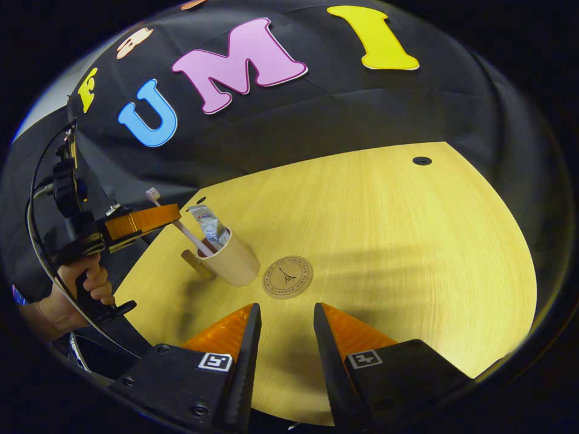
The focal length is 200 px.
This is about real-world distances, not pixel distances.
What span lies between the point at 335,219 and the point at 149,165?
0.884 meters

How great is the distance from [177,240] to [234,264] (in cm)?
43.0

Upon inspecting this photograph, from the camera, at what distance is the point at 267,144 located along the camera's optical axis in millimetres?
626

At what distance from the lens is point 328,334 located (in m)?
0.095

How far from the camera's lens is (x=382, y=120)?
459mm

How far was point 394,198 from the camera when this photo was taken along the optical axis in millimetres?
353

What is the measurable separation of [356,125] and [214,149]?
1.690 ft

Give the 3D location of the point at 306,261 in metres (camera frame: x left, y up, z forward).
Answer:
(-0.030, -0.086, 0.323)

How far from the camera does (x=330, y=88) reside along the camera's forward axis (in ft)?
1.359

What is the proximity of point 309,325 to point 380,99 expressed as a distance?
612mm

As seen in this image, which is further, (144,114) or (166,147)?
(166,147)

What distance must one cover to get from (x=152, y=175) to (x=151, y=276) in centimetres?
58.7

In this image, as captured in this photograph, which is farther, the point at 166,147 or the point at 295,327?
the point at 166,147

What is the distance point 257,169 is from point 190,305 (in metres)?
0.592

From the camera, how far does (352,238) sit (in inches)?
12.67

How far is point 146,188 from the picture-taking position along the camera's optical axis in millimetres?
812

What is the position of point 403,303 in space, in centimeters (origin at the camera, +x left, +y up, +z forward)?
(-14.8, -12.4, 19.4)

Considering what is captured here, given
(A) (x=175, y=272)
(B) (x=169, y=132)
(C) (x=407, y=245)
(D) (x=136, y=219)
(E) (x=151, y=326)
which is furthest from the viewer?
(B) (x=169, y=132)

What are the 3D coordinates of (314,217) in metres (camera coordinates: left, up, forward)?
(-0.054, -0.002, 0.411)

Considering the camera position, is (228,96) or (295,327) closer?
(295,327)

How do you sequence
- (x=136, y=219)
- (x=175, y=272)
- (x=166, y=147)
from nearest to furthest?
(x=136, y=219) → (x=175, y=272) → (x=166, y=147)

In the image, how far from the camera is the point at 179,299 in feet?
1.179

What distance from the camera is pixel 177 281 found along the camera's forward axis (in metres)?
0.419
